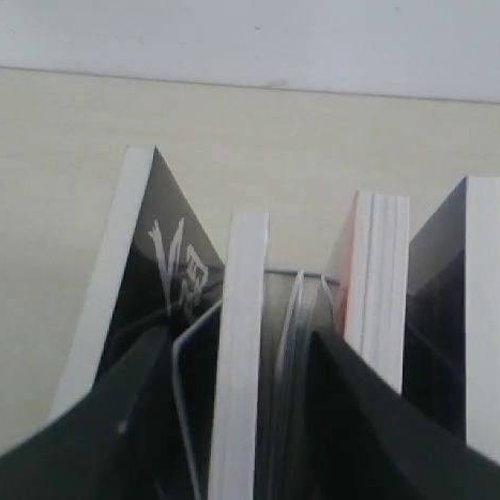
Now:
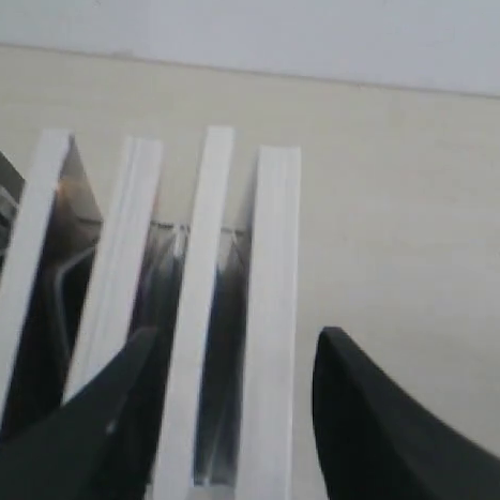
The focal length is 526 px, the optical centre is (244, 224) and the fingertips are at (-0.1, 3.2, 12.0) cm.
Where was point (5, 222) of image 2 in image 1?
[192, 286]
